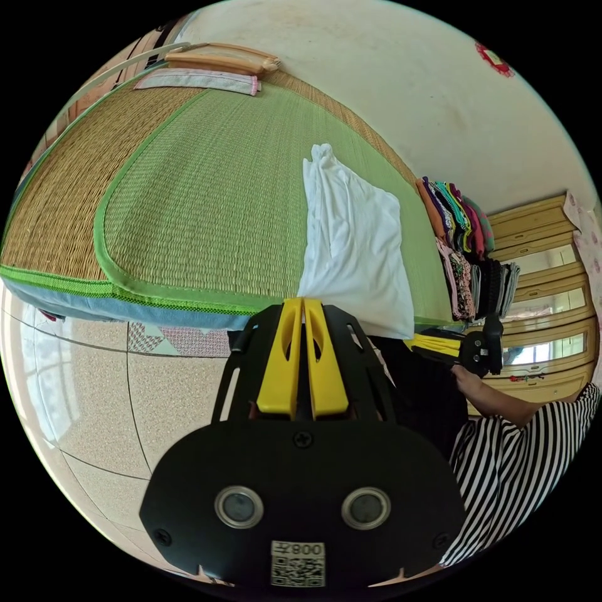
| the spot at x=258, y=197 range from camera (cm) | 29 |
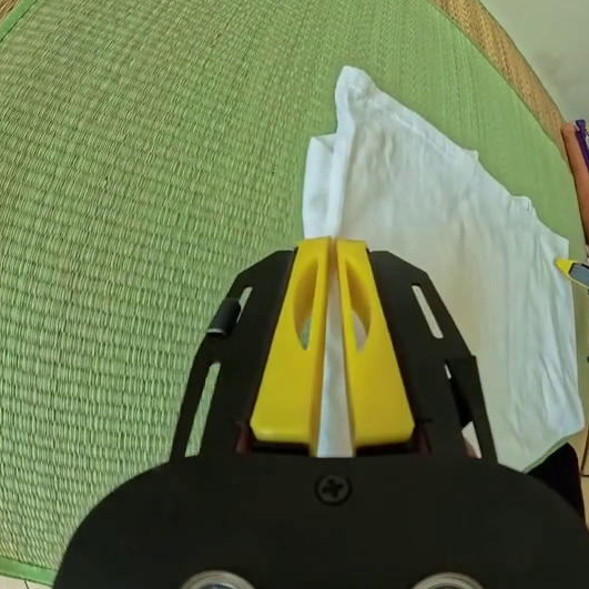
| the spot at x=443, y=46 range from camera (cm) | 45 |
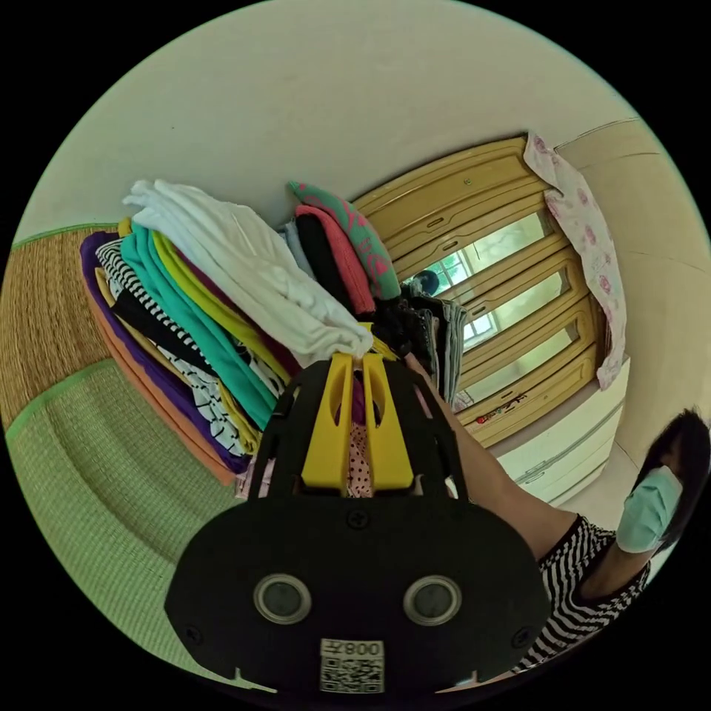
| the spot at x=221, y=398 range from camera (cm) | 36 |
